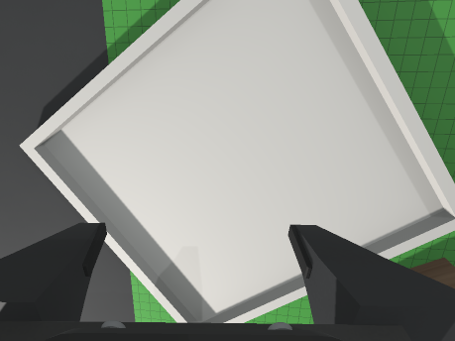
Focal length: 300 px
Question: How far past the fingertips, in the pointing direction, is the tray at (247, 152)?
Answer: About 8.5 cm, forward only.

Question: Check the distance from my fingertips to the surface at (414, 262).
Answer: About 17.8 cm straight-line.

Question: to reach the surface at (407, 35) the gripper should move how much each direction in its frame
Answer: The fingertips need to go 11.0 cm to the right, 5.7 cm up and 9.0 cm forward.

Question: Suppose you drive the end effector forward by 13 cm. Would you still come up short of the surface at (31, 143)? Answer yes or no.
Answer: no

Question: aligned with the tray within 4.7 cm? Answer yes or no.
Answer: yes

Question: The surface at (31, 143) sideways from the fingers: how far?
Answer: About 10.8 cm to the left.

